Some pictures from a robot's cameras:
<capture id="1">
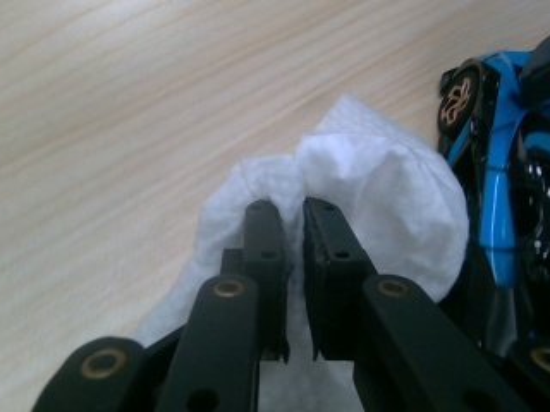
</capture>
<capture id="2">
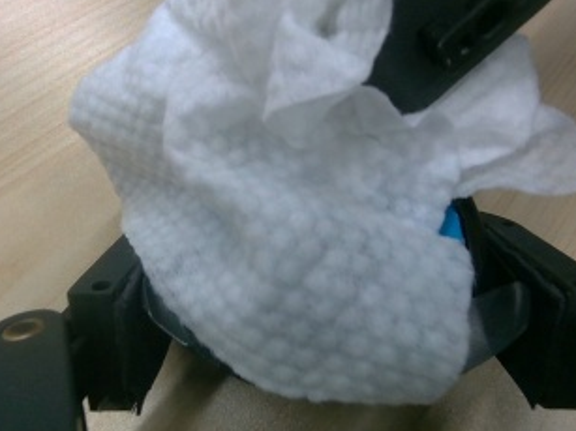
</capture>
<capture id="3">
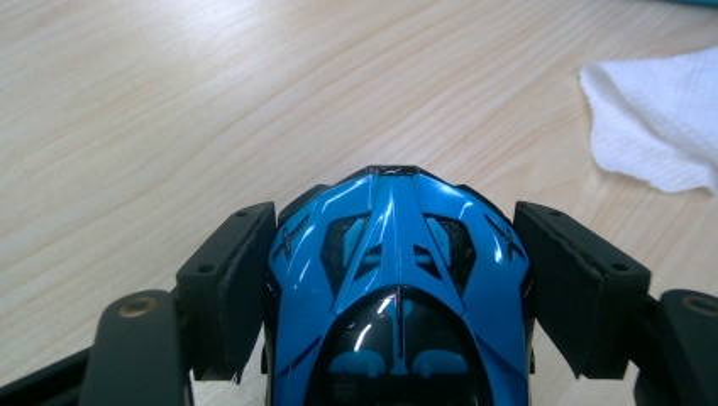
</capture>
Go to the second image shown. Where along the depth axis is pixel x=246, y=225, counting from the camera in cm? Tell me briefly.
Somewhere near 6.2 centimetres.
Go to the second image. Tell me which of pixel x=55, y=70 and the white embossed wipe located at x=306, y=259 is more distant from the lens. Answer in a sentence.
Pixel x=55, y=70 is farther.
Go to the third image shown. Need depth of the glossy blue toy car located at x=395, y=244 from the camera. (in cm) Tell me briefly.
Roughly 7.6 centimetres from the viewpoint.
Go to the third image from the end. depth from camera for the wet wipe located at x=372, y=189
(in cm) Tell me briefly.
Around 9.8 centimetres.
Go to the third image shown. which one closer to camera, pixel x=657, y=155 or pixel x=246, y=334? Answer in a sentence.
That would be pixel x=246, y=334.
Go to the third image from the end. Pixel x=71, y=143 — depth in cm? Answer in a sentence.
It's roughly 11.6 centimetres from the lens.
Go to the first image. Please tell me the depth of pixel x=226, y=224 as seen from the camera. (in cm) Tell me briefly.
About 9.7 centimetres from the camera.
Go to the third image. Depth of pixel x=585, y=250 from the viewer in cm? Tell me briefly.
Roughly 7.1 centimetres from the viewpoint.
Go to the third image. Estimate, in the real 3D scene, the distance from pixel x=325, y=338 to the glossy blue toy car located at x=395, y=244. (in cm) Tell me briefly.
Somewhere around 2.3 centimetres.
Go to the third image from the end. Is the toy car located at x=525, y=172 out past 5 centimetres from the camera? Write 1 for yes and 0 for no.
1
